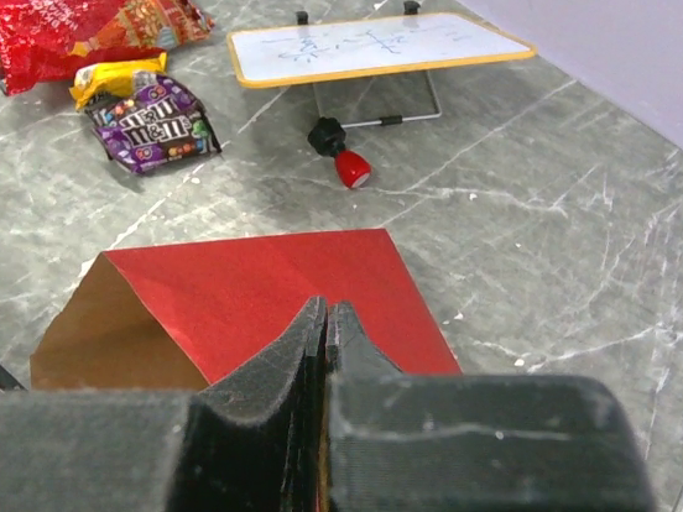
From the viewpoint of this photo, point (x=145, y=181) is 53 cm away.
The camera depth at point (x=663, y=471) is 48 cm.
The distance between the camera and point (x=566, y=224) comes out to 57 cm.
